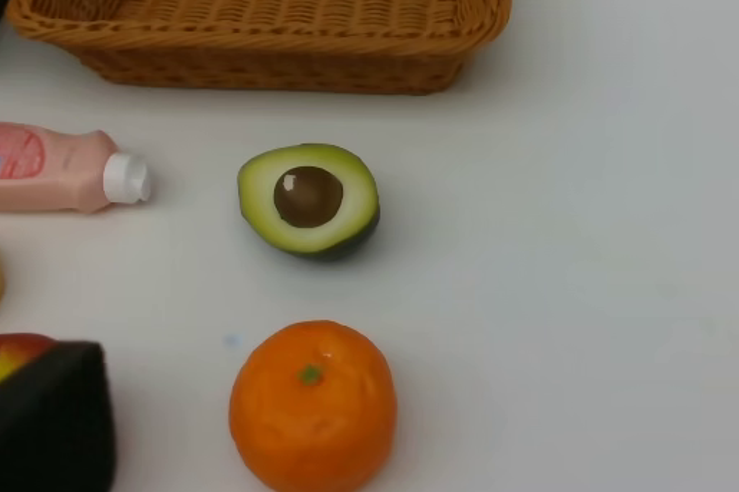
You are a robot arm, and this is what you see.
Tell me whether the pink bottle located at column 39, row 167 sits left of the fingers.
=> yes
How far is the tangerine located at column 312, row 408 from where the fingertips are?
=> Looks like 24.6 cm.
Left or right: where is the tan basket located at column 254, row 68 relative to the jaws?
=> Left, as far as I can tell.
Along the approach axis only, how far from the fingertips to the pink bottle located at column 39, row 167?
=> The pink bottle located at column 39, row 167: 34.0 cm.
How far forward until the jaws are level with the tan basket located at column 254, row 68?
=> About 40.4 cm, forward only.
